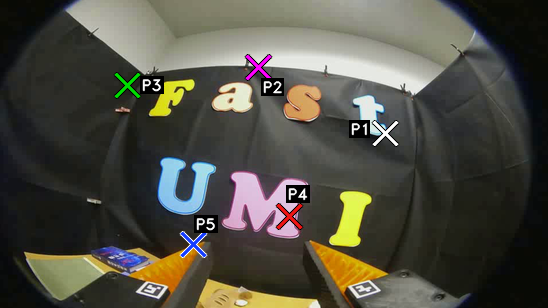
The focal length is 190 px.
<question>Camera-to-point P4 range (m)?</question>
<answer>roughly 0.789 metres</answer>
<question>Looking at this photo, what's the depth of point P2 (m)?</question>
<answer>roughly 1.102 metres</answer>
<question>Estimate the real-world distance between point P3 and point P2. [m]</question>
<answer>roughly 1.059 metres</answer>
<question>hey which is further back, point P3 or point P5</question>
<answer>point P3</answer>
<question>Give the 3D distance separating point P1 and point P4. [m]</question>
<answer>roughly 0.700 metres</answer>
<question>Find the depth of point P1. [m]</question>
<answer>roughly 0.888 metres</answer>
